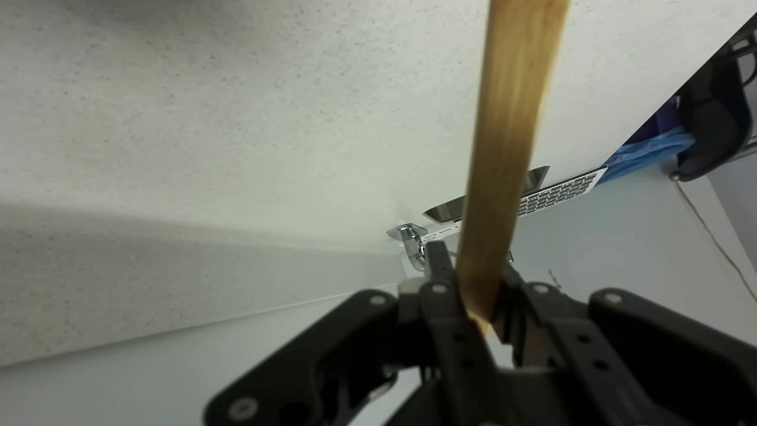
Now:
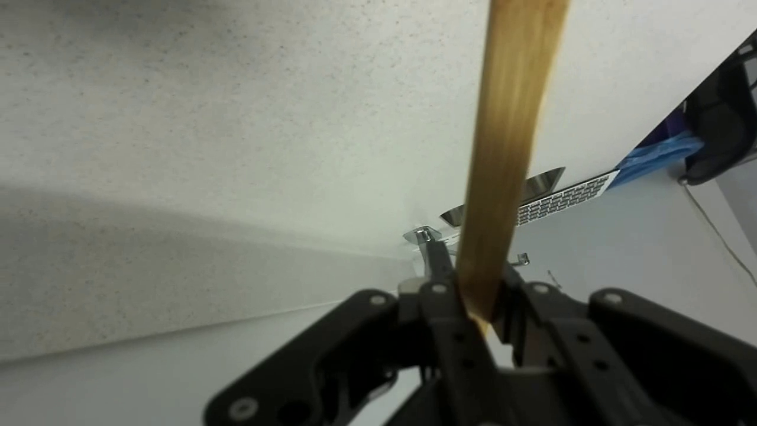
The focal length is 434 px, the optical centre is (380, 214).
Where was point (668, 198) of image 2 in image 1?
[659, 194]
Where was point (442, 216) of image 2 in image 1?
[427, 213]
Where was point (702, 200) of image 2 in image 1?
[693, 197]
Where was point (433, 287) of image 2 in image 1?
on the gripper
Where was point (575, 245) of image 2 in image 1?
[565, 240]
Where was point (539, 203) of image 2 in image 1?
[526, 200]
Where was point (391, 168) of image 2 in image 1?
[362, 170]
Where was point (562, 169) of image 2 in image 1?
[547, 167]
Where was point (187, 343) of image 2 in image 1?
[146, 350]
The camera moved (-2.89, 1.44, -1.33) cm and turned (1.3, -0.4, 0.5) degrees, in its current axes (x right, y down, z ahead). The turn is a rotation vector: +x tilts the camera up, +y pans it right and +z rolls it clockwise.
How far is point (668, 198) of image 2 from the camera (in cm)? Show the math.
Match in image 1: (659, 194)
Lens distortion: small
With the camera's turn undone = (659, 194) rotated by (-1.3, 0.4, -0.5) degrees = (663, 201)
Disparity in x = 663 − 668 = -5 px, too small to triangulate
Depth ≈ 188.2 cm
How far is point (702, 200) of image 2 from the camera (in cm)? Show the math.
Match in image 1: (693, 197)
Lens distortion: small
With the camera's turn undone = (693, 197) rotated by (-1.3, 0.4, -0.5) degrees = (697, 204)
Disparity in x = 697 − 702 = -5 px, too small to triangulate
Depth ≈ 185.0 cm
